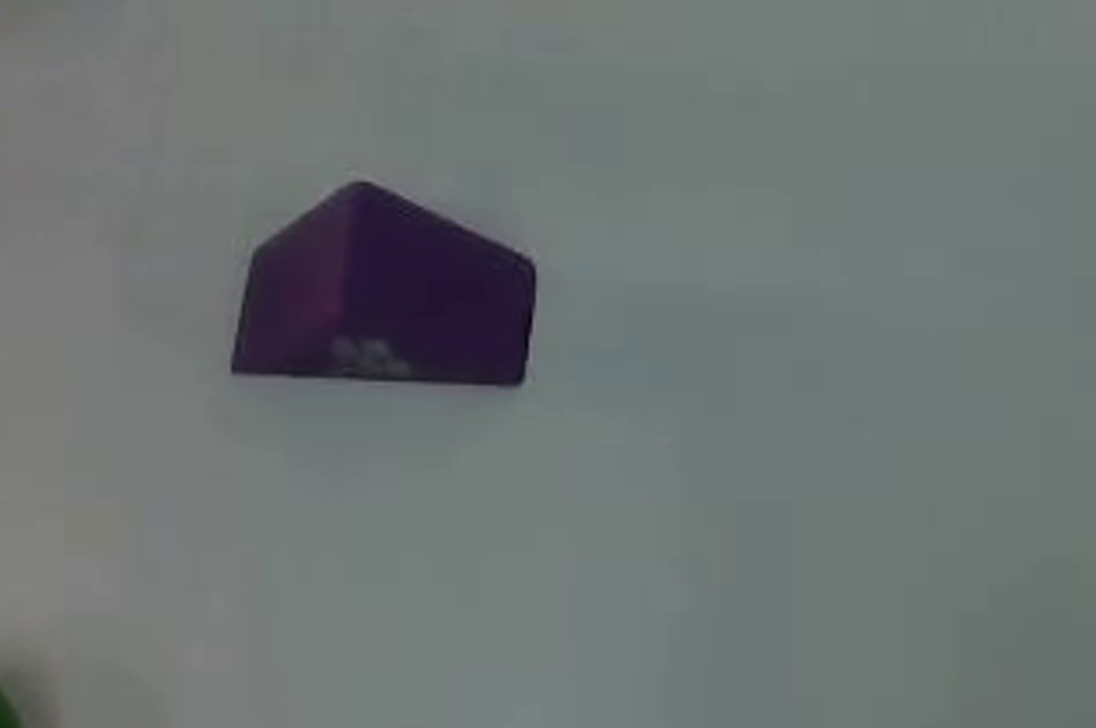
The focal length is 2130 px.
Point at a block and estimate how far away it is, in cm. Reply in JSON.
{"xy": [376, 288], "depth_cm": 40.7}
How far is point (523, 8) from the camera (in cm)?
46.6
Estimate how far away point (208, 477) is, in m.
0.423
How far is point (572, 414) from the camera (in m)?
0.427
